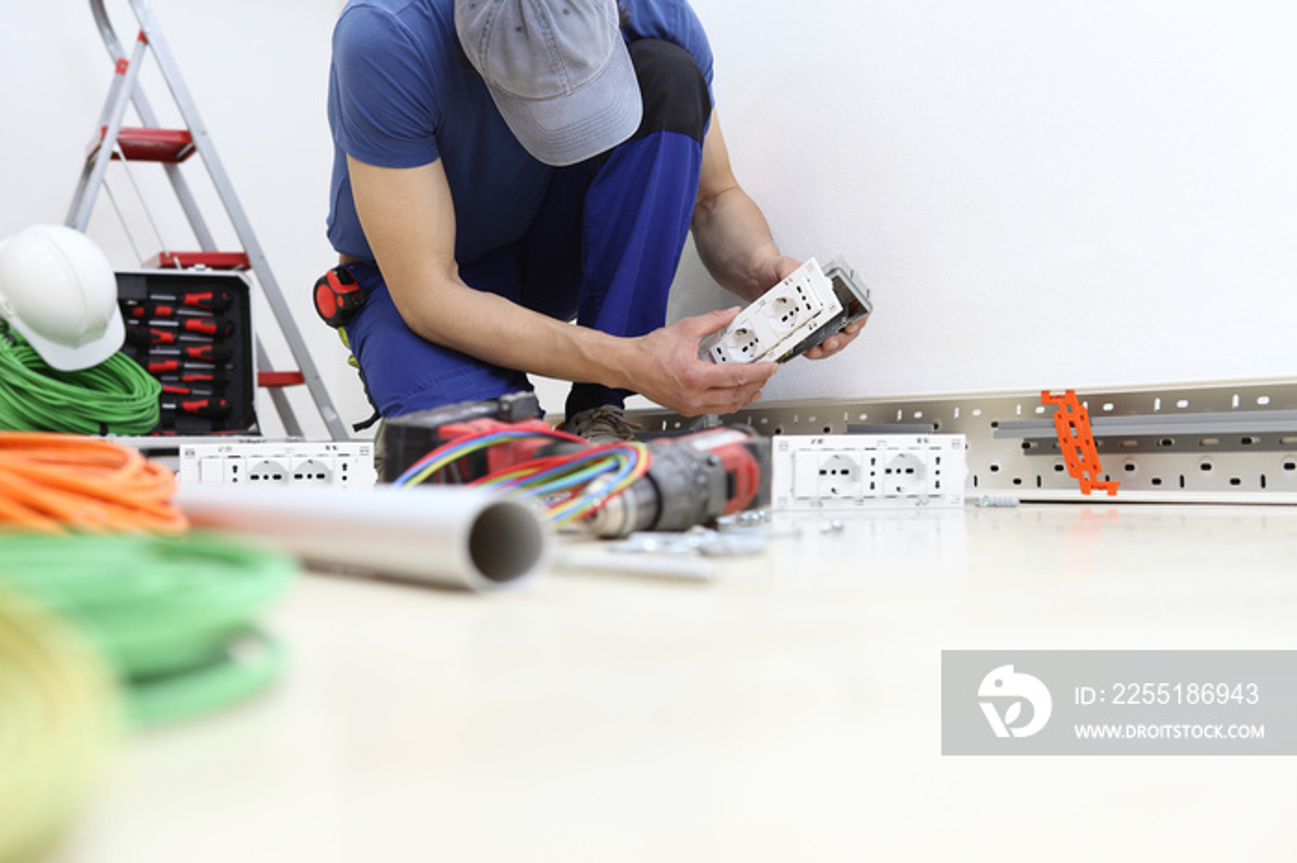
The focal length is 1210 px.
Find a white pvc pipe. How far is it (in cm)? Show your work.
Position in the image: (386, 528)
Edge pixels: (175, 499), (549, 547)
Apparent span = √((549 − 175)² + (547 − 499)²) = 377 px
Physical span ≈ 23.5 cm
Depth = focal length × physical span / apparent span = 1210 × 23.5 / 377 = 75.4 cm
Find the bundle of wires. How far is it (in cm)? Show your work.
Position in the image: (547, 473)
Edge pixels: (410, 465), (643, 475)
Apparent span = √((643 − 410)² + (475 − 465)²) = 233 px
Physical span ≈ 17.1 cm
Depth = focal length × physical span / apparent span = 1210 × 17.1 / 233 = 88.8 cm
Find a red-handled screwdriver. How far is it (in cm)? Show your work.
Position in the image: (195, 326)
Edge pixels: (132, 321), (232, 328)
Apparent span = √((232 − 132)² + (328 − 321)²) = 100 px
Physical span ≈ 18.7 cm
Depth = focal length × physical span / apparent span = 1210 × 18.7 / 100 = 226.3 cm
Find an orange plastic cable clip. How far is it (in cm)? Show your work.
Position in the image: (1077, 441)
Edge pixels: (1047, 391), (1110, 495)
Apparent span = √((1110 − 1047)² + (495 − 391)²) = 122 px
Physical span ≈ 13.9 cm
Depth = focal length × physical span / apparent span = 1210 × 13.9 / 122 = 137.9 cm
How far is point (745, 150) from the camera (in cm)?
183.2
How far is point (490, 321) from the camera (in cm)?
140.9
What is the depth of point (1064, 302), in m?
1.439
